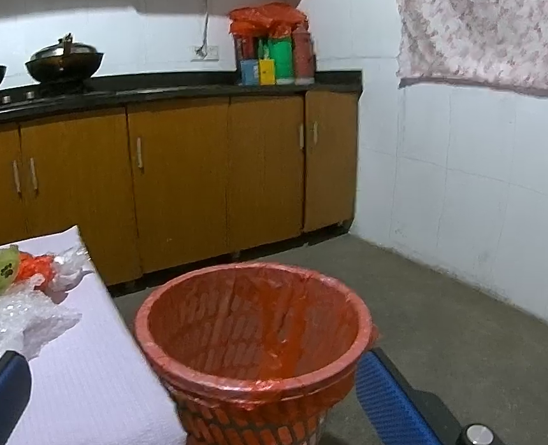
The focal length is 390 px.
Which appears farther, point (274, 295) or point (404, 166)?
point (404, 166)

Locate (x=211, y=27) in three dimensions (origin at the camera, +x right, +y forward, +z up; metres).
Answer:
(-0.289, 1.899, 1.048)

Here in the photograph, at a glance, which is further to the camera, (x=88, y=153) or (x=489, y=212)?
(x=489, y=212)

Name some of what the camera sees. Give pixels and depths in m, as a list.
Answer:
- basket [255,334]: 0.591 m

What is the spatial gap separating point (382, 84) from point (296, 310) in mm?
1485

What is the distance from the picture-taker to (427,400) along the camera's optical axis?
92 mm

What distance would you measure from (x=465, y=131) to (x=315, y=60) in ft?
3.155

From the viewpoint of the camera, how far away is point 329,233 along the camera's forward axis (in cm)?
207.4

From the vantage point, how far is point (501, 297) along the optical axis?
4.611 feet

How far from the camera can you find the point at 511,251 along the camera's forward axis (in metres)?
1.358

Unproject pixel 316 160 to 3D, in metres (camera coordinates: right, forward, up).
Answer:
(0.200, 1.793, 0.284)

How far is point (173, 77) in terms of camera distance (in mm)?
1849

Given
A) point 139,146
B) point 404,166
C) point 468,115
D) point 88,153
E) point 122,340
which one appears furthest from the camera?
point 404,166

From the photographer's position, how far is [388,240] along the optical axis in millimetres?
1890

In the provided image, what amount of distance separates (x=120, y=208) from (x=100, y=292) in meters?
0.939

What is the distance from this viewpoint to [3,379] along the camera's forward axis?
0.081m

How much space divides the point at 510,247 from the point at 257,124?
3.752 ft

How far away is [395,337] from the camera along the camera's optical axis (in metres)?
1.215
